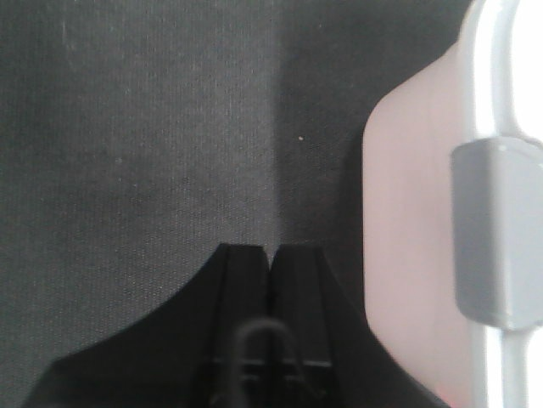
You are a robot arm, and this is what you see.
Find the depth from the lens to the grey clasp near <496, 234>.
0.14 metres
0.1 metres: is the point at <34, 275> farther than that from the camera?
Yes
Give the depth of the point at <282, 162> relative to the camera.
0.27 metres
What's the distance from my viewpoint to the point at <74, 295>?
0.24 metres
